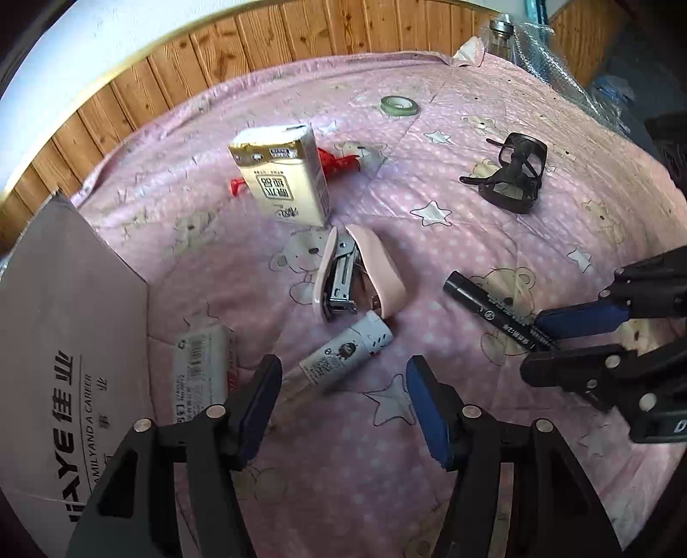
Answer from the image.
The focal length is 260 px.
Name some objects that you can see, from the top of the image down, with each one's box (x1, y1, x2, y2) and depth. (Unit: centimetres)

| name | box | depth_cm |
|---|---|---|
| green tape roll | [380, 96, 419, 117] | 27.5 |
| black glasses | [459, 133, 547, 214] | 15.5 |
| red plastic object | [230, 148, 360, 197] | 20.8 |
| pink stapler | [313, 224, 407, 320] | 14.5 |
| white glue stick | [271, 311, 393, 426] | 12.4 |

